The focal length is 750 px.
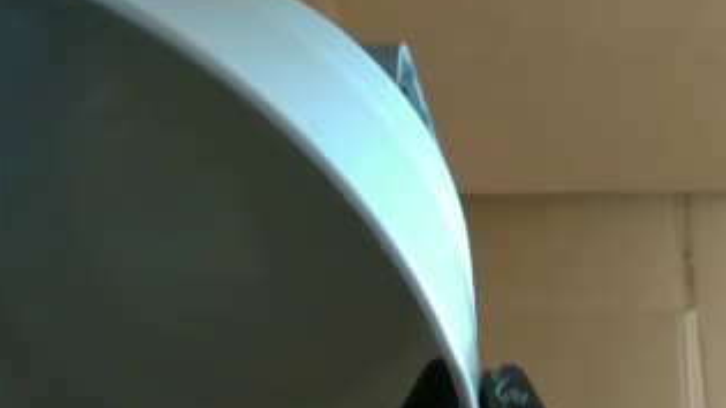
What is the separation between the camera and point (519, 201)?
1229 mm

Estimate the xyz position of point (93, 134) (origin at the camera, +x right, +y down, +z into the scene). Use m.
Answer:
(-0.047, -0.013, 0.140)

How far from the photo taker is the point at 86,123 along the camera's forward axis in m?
0.138

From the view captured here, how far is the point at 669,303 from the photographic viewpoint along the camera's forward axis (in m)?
1.111

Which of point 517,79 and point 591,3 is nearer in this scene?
point 591,3

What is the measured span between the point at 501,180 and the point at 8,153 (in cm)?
107.2

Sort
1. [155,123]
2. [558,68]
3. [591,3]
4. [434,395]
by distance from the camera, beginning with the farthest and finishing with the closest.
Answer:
[558,68]
[591,3]
[155,123]
[434,395]

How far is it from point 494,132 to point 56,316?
3.009 feet

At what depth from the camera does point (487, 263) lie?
121.9 cm

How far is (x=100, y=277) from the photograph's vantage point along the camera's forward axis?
0.155 m

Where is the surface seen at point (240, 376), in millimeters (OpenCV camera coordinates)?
(-23, 34, 157)

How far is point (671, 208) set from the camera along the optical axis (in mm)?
1146

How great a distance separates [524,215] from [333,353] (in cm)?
110.6

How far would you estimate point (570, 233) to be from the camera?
1.189 meters

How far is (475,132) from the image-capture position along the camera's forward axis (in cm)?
103.7

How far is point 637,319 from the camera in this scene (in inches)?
44.10

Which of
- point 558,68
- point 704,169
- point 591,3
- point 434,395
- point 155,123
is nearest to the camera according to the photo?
point 434,395

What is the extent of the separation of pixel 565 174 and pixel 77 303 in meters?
1.045

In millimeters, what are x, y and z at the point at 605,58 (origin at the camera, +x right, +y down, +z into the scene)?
(285, -171, 845)

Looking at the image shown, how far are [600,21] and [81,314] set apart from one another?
28.90 inches

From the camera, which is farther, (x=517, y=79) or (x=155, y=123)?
(x=517, y=79)

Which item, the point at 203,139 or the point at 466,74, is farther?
the point at 466,74

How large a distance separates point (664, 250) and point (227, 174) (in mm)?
1111
